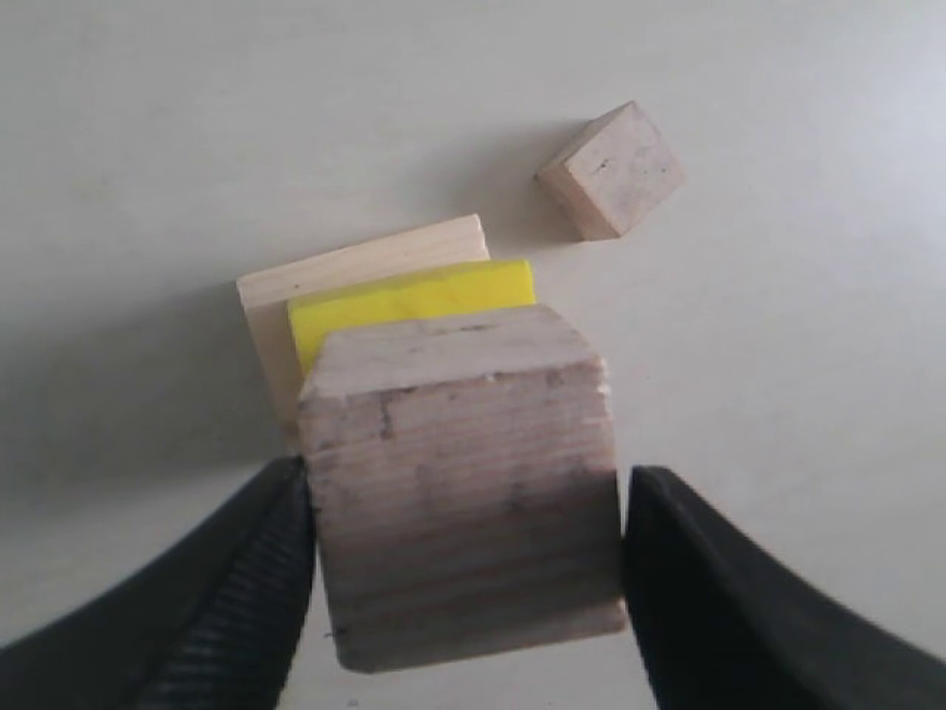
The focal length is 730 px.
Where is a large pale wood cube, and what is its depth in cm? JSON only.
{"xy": [458, 440], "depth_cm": 10.6}
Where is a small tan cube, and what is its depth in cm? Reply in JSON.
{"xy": [618, 169], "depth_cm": 29.0}
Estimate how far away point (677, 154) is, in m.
0.339
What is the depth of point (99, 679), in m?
0.060
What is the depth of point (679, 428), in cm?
35.0
